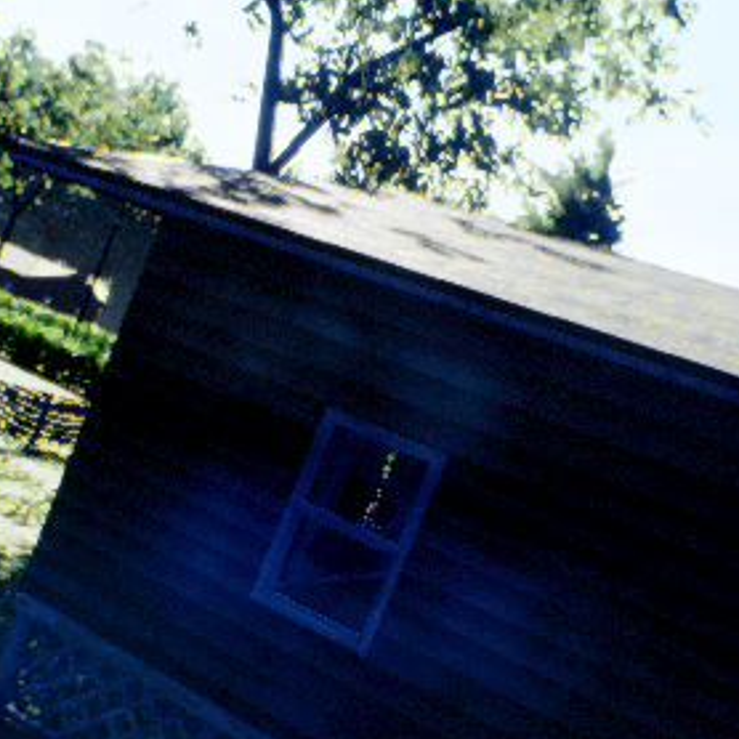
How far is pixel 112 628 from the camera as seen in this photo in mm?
6794

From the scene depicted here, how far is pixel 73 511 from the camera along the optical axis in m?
7.15

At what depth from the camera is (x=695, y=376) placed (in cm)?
452

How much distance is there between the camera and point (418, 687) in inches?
231

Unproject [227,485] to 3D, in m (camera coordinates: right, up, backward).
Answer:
(-1.13, -0.95, -6.70)

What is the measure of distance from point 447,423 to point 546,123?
16.2 m

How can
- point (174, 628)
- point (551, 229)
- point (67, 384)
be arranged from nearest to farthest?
point (174, 628) → point (551, 229) → point (67, 384)

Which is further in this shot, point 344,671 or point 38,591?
point 38,591

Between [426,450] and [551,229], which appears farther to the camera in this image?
[551,229]

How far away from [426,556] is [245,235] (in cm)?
256

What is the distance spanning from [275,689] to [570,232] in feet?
88.4

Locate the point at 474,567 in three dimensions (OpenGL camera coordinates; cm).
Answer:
(75, -142, -591)

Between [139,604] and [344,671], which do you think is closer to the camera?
[344,671]

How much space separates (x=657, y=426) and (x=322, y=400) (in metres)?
2.45

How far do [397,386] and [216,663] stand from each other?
257cm

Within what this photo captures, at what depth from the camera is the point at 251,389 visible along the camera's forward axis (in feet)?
22.3

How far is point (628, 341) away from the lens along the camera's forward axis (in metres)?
4.57

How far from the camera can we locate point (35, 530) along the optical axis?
1323 centimetres

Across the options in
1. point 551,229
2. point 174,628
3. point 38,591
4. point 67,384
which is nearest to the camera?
point 174,628

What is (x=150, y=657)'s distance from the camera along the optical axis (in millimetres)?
6624

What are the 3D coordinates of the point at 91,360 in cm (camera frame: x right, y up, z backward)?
(-1237, 24, -3798)

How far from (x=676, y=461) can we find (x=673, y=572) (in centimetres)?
73

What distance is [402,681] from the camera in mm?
5906
